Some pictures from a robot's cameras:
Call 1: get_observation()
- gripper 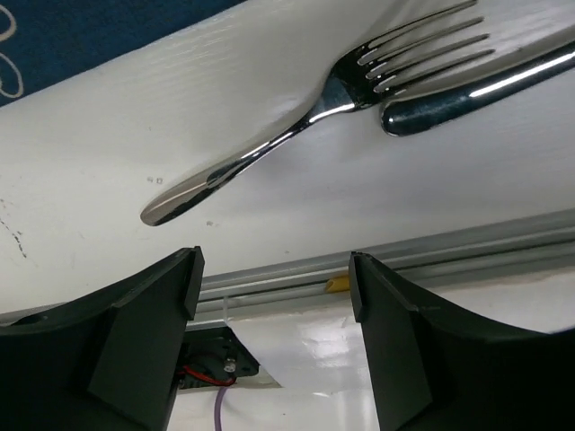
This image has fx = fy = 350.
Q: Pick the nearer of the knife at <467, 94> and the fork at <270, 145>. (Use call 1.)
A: the knife
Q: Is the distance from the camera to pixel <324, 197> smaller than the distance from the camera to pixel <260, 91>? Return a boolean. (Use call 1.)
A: false
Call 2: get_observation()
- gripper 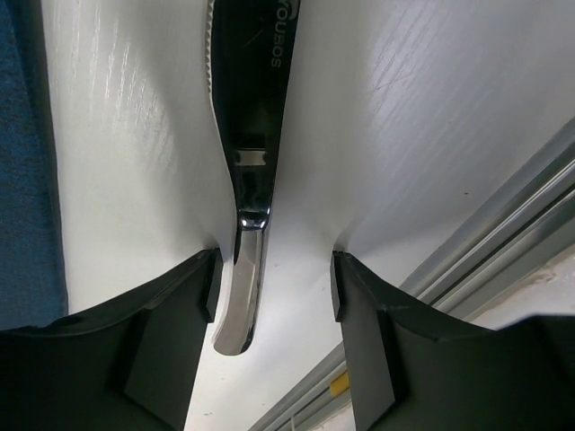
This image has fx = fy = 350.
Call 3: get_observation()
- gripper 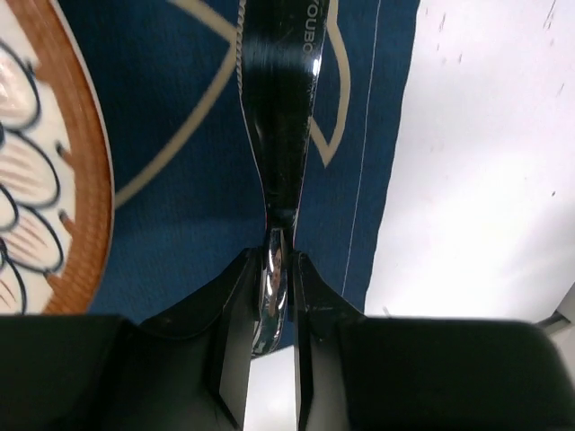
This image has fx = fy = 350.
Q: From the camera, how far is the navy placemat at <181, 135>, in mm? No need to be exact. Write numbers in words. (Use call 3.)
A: one hundred thirty-two millimetres
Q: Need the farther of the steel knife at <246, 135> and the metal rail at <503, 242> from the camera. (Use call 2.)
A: the metal rail
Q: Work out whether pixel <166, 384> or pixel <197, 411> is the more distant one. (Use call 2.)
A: pixel <197, 411>
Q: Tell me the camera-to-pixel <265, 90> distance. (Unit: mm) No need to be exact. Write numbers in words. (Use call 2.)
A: ninety-eight millimetres
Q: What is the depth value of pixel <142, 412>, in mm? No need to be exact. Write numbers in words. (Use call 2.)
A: eighty-one millimetres
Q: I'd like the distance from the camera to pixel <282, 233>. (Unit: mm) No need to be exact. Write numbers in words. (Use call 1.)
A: two hundred sixteen millimetres
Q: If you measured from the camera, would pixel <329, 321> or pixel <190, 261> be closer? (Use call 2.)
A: pixel <190, 261>
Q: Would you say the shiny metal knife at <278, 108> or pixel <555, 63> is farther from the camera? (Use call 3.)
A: pixel <555, 63>
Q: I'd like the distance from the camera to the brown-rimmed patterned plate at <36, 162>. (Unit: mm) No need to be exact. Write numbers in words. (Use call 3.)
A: ninety-nine millimetres
